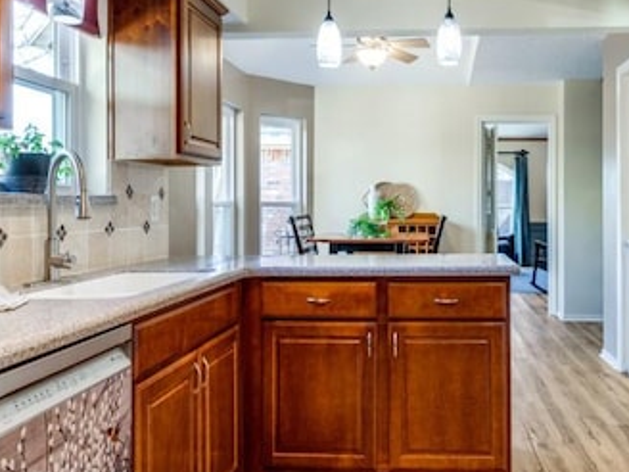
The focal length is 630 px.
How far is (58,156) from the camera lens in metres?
2.27

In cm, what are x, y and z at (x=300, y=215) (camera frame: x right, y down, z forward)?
(-12, -23, 694)

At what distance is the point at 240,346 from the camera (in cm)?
270

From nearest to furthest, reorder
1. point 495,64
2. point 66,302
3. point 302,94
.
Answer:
1. point 66,302
2. point 495,64
3. point 302,94

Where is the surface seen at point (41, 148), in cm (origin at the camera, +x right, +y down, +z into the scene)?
(-96, -32, 245)

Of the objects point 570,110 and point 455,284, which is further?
point 570,110

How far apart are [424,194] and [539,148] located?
17.7ft

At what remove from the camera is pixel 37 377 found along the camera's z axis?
141 cm

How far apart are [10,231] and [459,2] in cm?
226

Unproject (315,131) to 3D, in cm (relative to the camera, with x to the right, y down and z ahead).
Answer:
(4, -121, 726)

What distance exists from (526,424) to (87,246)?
2321 millimetres

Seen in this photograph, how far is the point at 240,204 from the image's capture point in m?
6.29

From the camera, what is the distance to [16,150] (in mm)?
2334

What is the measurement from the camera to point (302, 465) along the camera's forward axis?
8.95 ft

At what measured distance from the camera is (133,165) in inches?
119

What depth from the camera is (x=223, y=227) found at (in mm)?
6073

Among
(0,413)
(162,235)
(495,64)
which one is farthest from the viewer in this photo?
(495,64)

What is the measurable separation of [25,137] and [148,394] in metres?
1.08

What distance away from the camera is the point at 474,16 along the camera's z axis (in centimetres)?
311

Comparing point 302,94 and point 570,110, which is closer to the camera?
point 570,110

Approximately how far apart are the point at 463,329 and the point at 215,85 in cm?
167

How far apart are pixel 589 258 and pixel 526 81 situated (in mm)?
1892

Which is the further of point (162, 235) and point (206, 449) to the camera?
point (162, 235)
